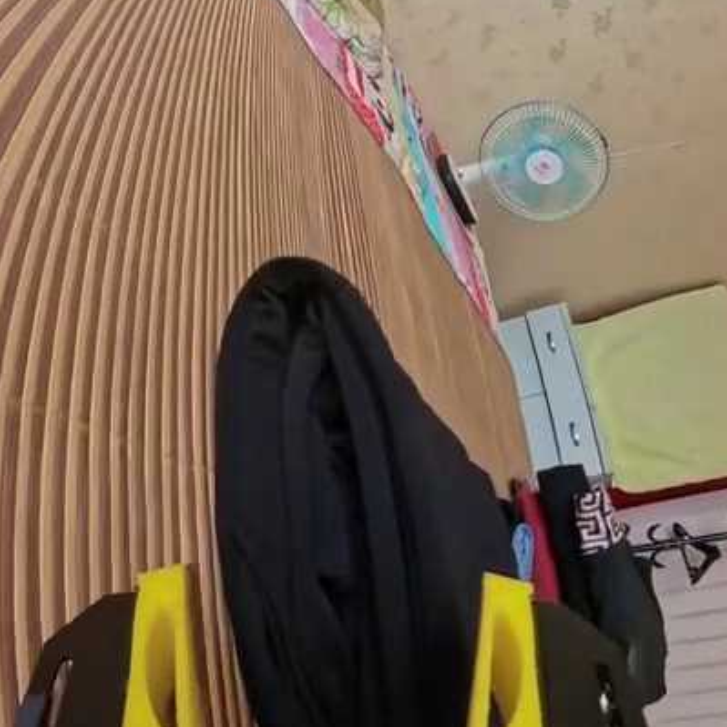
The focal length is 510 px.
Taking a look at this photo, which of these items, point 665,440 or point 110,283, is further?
point 665,440

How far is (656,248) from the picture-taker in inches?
94.54

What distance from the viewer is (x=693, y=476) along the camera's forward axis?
2238mm

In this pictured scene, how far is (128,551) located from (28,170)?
164 millimetres

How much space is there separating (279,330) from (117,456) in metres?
0.112

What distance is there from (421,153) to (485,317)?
490mm

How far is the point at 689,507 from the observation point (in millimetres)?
2354

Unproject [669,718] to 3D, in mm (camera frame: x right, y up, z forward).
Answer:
(1715, -1705, 1996)

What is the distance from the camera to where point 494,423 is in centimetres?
111.6

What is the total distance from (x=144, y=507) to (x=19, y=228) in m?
0.121

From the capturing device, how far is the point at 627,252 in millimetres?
2434

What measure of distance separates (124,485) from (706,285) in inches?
123.96

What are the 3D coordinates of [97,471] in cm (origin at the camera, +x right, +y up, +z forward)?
(-9.5, -3.2, 16.8)

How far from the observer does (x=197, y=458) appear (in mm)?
222

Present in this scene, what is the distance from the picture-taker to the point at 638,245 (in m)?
2.385

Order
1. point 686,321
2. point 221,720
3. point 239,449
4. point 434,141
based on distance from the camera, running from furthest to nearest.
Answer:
point 686,321 → point 434,141 → point 239,449 → point 221,720

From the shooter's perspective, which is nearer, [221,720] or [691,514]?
[221,720]

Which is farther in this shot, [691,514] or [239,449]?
[691,514]

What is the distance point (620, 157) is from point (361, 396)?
7.246 ft

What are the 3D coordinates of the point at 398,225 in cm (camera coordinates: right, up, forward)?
(5.3, 21.9, 82.6)

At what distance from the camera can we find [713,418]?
90.29 inches

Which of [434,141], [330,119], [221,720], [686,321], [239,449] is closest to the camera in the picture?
[221,720]

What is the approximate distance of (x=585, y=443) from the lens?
2363mm
